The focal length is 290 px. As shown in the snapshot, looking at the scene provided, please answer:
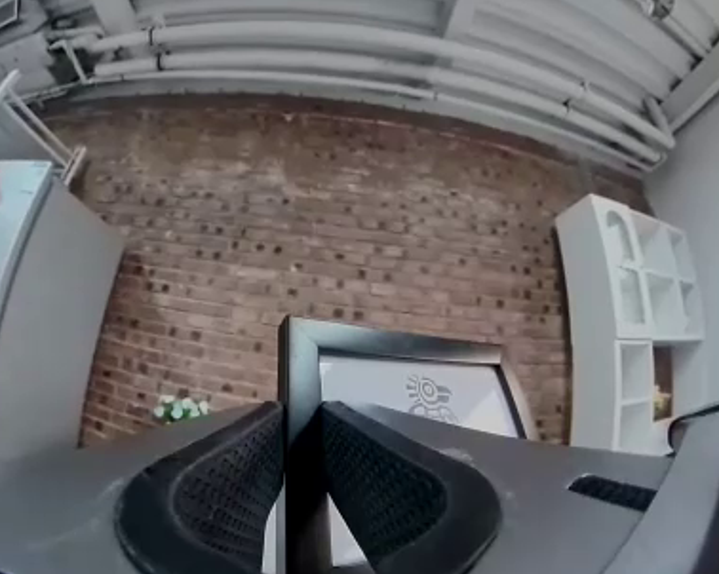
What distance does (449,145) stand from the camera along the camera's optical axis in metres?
1.472

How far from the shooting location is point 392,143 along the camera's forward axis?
1405 mm

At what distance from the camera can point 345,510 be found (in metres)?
0.097

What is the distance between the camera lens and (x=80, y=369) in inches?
30.31

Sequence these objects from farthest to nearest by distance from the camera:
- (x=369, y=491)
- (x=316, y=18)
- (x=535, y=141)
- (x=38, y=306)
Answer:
1. (x=535, y=141)
2. (x=316, y=18)
3. (x=38, y=306)
4. (x=369, y=491)

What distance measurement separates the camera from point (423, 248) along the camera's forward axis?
1.287 m

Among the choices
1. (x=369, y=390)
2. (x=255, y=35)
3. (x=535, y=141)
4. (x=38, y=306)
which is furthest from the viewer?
(x=535, y=141)

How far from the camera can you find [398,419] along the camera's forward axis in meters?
0.100

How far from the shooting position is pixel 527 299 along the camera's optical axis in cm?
133.1

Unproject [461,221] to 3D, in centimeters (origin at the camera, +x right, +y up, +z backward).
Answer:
(48.9, 30.4, -135.8)

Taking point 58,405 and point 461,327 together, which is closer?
point 58,405

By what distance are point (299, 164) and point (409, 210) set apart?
564 mm

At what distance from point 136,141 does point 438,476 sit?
6.014 ft

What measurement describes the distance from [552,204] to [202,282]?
185.1 centimetres

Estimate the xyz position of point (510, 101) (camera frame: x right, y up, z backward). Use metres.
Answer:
(0.866, 0.971, -1.358)

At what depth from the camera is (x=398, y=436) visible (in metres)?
0.085

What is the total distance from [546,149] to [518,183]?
17.97 inches

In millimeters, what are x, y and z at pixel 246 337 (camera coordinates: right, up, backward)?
(-434, -204, -1057)

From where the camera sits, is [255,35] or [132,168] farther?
[132,168]

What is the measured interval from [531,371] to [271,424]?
4.774 feet

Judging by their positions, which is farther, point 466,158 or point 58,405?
point 466,158

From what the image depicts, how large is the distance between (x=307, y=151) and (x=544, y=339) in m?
1.447

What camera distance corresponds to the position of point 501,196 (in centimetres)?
144.4
